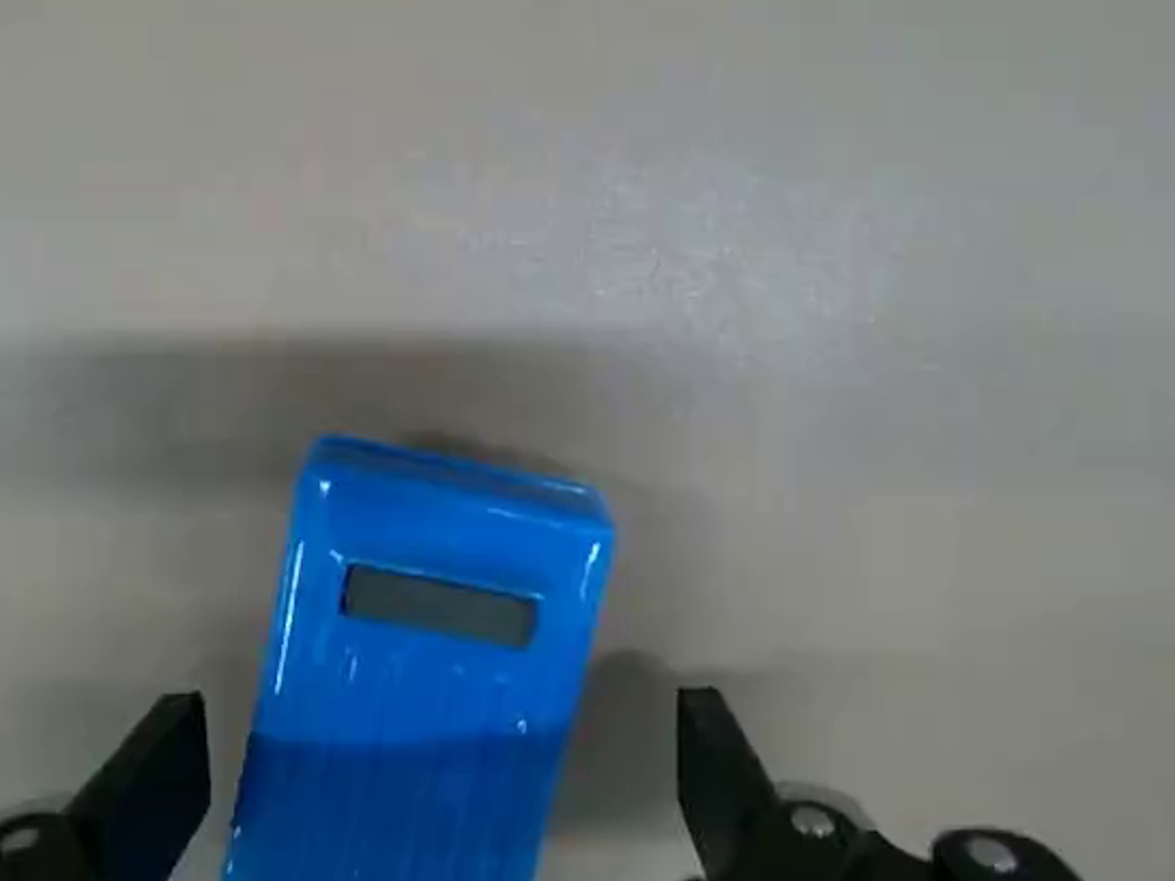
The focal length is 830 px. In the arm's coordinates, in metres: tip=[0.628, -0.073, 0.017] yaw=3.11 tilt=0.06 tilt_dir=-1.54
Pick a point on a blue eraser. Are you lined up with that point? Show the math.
Blue eraser: at (441, 585)
Spot straight below the gripper: (449, 699)
Error right in the image ~ 0.001 m
Error up in the image ~ 0.028 m
Image right, in the arm's axes = (cos(yaw), sin(yaw)) = (cos(3.11), sin(3.11)) = (-1.000, 0.032)
Image up, in the arm's axes = (-sin(yaw), cos(yaw)) = (-0.032, -1.000)
Move = error right * image right + error up * image up = 0.001 * (-1.000, 0.032) + 0.028 * (-0.032, -1.000) = (-0.002, -0.028) m
Goal = tip + move = (0.628, -0.073) + (-0.002, -0.028) = (0.626, -0.101) m
Length of the move = sqrt((-0.002)**2 + (-0.028)**2) = 0.028 m
Lined up (within 0.02 m)? 0.028 >= 0.02, so no
